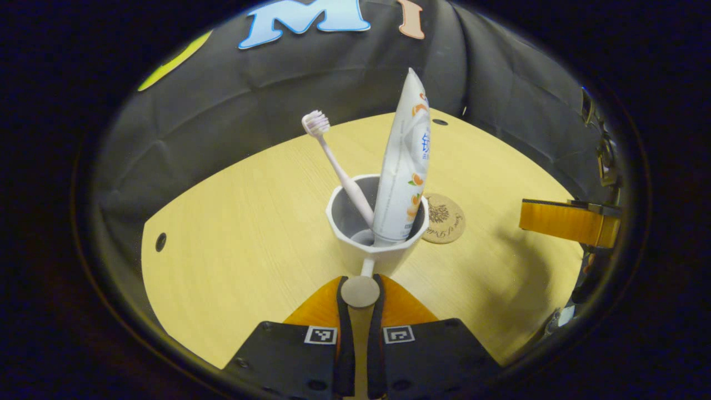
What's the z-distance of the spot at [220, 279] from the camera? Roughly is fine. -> about 177 millimeters
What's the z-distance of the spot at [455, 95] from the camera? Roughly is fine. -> about 612 millimeters
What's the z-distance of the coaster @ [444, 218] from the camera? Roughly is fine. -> about 246 millimeters
